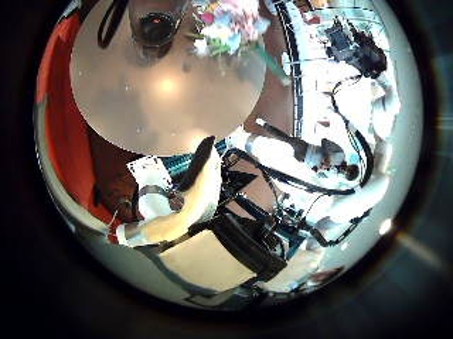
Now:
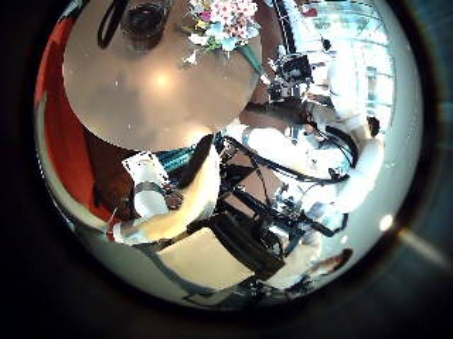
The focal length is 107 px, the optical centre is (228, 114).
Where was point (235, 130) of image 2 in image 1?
[239, 138]
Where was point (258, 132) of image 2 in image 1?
[262, 140]
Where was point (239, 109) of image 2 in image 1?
[244, 115]
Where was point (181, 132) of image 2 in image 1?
[186, 136]
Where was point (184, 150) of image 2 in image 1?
[188, 156]
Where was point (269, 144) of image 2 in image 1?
[273, 153]
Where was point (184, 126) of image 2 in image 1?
[189, 131]
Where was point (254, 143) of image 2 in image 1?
[257, 151]
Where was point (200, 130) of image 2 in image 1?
[204, 134]
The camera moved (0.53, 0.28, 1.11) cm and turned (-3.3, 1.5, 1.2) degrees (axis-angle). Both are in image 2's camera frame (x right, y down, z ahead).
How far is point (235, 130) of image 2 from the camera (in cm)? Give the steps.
Match in image 1: (239, 138)
Lens distortion: small
With the camera's turn undone = (239, 138) rotated by (3.3, -1.5, -1.2) degrees = (236, 131)
Shift in x = 236 − 235 = 1 px, too small to triangulate
Depth ≈ 50.9 cm
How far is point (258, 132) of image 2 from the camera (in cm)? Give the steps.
Match in image 1: (262, 140)
Lens distortion: small
With the camera's turn undone = (262, 140) rotated by (3.3, -1.5, -1.2) degrees = (259, 133)
Shift in x = 259 − 258 = 1 px, too small to triangulate
Depth ≈ 41.8 cm
